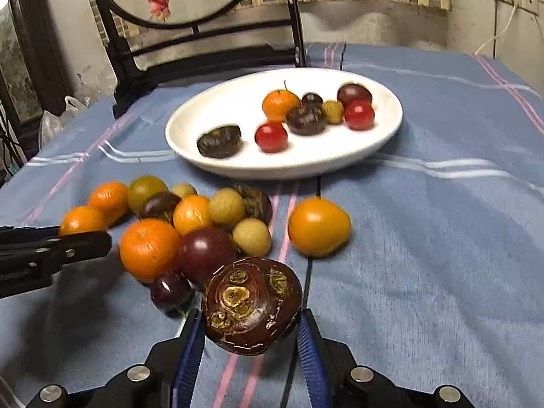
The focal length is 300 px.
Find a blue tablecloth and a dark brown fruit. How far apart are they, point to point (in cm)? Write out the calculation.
Blue tablecloth: at (470, 280), depth ≈ 15.7 cm
Dark brown fruit: at (251, 305), depth ≈ 11.0 cm
Difference across the image ≈ 14.2 cm
Depth difference = 15.7 - 11.0 = 4.7 cm
Straight-line distance = √(difference across the image² + depth difference²) = √(14.2² + 4.7²) = 15.0 cm
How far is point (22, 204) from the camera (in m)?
0.345
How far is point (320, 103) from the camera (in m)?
0.307
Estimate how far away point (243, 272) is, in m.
0.120
